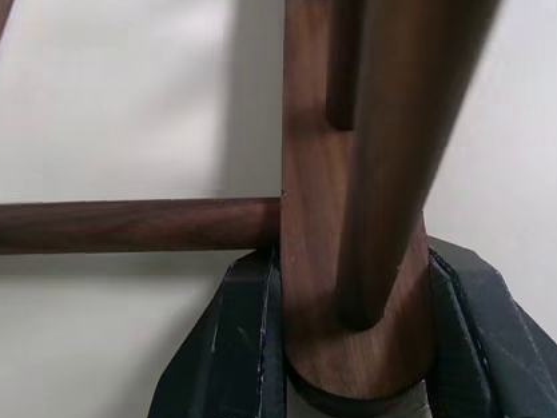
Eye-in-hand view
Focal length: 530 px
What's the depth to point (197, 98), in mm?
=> About 129 mm from the camera.
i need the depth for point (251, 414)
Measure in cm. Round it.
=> Looks like 6 cm.
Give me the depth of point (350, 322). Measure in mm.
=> Depth: 79 mm.
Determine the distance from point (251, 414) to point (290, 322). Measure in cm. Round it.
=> It's about 2 cm.
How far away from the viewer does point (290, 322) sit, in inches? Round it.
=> Approximately 3 in.
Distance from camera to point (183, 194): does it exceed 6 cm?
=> Yes.
